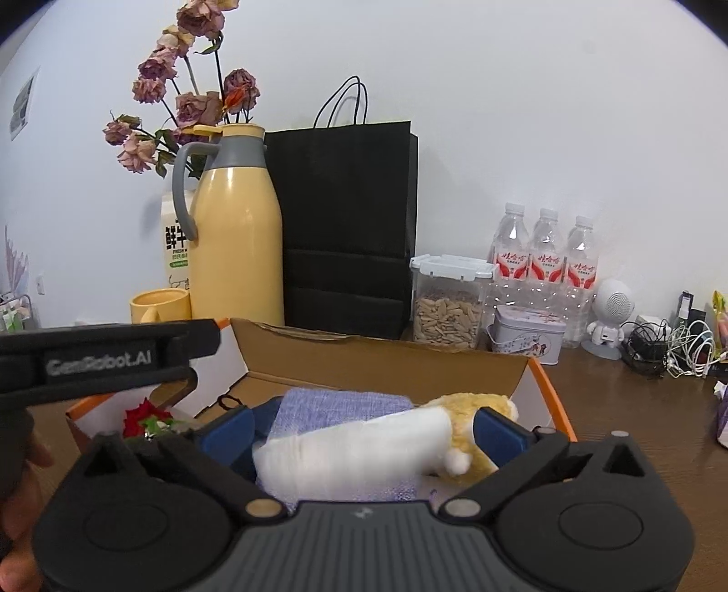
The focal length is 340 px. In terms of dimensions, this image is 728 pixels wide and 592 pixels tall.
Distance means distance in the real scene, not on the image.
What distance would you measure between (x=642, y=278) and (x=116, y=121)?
1061 mm

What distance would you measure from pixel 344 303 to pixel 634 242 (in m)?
0.538

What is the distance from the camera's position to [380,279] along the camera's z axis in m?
0.493

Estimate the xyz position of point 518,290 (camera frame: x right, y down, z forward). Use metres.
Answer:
(0.246, -0.061, 0.502)

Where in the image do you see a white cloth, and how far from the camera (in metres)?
[354,448], 0.175 metres

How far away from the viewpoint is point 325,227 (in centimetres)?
49.7

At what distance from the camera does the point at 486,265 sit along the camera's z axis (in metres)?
0.473

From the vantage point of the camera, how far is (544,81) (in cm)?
40.7

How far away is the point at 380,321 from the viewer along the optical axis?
0.511 meters

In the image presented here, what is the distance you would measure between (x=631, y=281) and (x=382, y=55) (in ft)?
2.022

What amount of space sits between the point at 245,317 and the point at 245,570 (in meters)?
0.419

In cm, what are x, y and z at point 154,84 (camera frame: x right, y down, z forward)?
(-37.2, -43.2, 39.2)

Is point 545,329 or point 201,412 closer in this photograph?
point 201,412

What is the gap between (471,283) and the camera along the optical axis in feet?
1.432

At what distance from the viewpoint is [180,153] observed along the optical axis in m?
0.322

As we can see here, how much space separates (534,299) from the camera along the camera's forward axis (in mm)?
499

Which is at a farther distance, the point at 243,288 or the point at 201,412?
the point at 243,288

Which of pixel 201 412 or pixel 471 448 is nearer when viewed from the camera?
pixel 471 448

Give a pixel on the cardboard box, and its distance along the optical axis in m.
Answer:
(387, 359), 0.330 m
